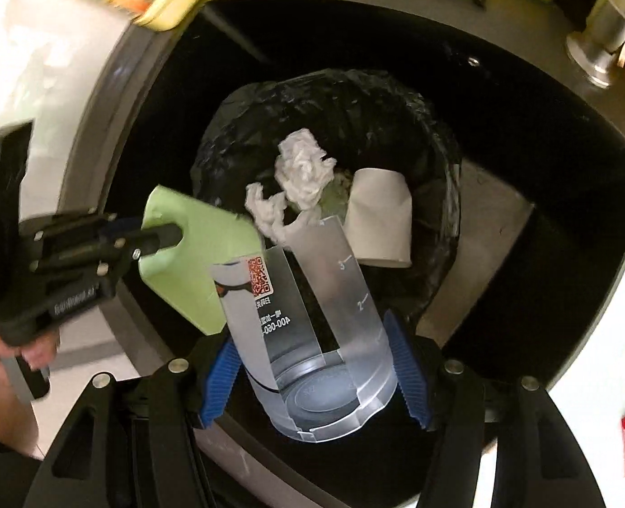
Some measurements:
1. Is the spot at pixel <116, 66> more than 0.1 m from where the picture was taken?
Yep
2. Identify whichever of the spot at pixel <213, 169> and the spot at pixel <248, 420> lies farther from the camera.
The spot at pixel <213, 169>
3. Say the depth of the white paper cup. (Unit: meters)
0.239 m
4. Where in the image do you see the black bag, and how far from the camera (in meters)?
<390, 94>, 0.170 m
